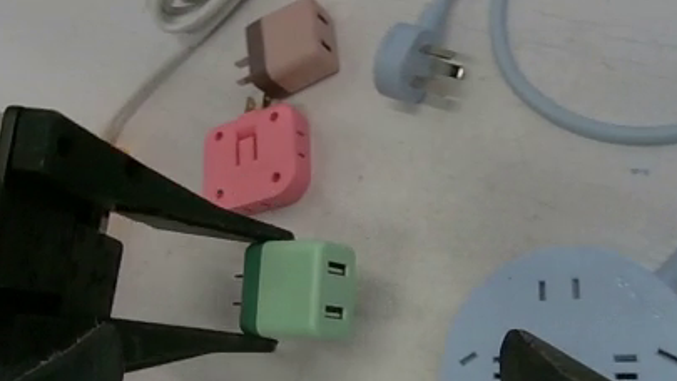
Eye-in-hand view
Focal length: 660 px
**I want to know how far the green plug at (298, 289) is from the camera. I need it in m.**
Roughly 0.264 metres.

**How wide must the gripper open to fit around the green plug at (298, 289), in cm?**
Roughly 4.9 centimetres.

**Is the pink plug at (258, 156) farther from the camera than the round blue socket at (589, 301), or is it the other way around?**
The pink plug.

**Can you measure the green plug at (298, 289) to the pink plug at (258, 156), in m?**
Roughly 0.126 metres.

